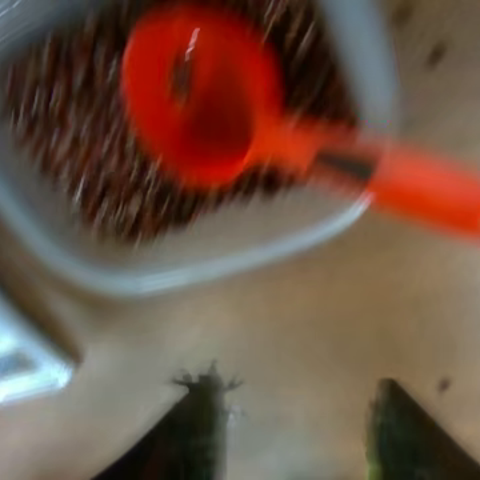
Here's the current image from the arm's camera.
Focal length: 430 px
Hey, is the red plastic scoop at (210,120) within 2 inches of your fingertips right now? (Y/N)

N

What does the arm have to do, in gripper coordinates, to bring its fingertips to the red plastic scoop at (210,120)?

left 1.4 inches; up 1.7 inches; forward 4.0 inches

